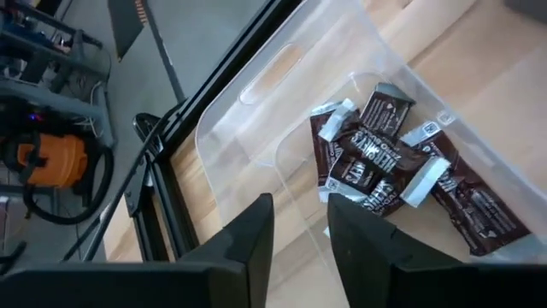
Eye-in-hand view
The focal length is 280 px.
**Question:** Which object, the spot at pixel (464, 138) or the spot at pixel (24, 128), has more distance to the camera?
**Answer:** the spot at pixel (24, 128)

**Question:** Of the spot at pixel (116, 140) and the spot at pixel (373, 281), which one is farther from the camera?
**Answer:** the spot at pixel (116, 140)

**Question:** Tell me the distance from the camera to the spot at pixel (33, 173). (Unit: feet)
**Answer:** 7.0 ft

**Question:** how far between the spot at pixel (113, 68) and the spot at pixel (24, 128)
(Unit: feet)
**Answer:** 2.9 ft

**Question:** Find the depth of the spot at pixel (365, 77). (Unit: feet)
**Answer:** 0.7 ft

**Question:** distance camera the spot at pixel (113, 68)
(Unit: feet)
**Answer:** 8.6 ft

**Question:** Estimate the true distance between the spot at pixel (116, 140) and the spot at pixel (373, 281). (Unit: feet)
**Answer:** 8.6 ft

